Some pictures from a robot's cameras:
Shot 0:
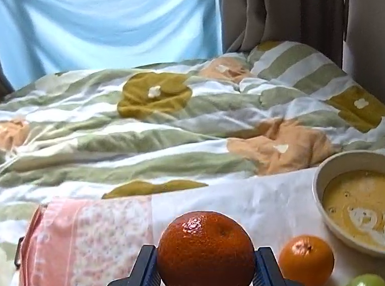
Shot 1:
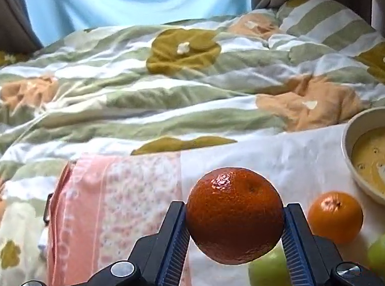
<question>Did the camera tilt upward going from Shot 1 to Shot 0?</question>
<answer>yes</answer>
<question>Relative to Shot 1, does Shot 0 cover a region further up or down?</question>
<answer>up</answer>
